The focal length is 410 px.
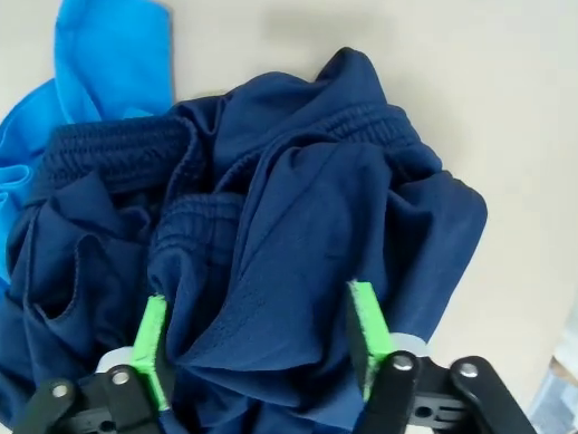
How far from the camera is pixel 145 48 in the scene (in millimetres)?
216

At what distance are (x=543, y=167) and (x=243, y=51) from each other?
0.213 m

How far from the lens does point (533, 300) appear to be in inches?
10.25

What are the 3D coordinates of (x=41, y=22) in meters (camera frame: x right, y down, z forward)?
(-0.174, -0.138, 0.225)

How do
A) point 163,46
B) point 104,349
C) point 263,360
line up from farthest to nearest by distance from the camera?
point 163,46
point 104,349
point 263,360

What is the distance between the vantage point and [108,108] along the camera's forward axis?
0.741 ft

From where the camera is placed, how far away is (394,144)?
0.557 ft

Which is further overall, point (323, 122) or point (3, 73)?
point (3, 73)

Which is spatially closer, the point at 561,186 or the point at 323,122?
the point at 323,122

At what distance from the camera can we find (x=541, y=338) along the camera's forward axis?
0.268m

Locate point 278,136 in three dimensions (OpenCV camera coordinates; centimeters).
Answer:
(-0.4, -3.4, 17.0)

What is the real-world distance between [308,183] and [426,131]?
0.420 feet

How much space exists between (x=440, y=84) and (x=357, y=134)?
0.327 feet

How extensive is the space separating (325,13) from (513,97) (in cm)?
13.3

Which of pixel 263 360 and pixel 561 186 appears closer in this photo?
pixel 263 360

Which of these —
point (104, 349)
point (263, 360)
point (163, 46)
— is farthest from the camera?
point (163, 46)

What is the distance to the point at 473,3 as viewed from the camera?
21.7 centimetres

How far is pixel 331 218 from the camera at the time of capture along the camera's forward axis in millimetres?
140

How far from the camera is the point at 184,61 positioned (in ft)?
0.759

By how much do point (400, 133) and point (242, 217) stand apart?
80mm

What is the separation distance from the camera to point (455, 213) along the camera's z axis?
5.38 inches

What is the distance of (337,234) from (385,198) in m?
0.021

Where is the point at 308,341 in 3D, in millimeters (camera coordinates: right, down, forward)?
(7, 41, 128)
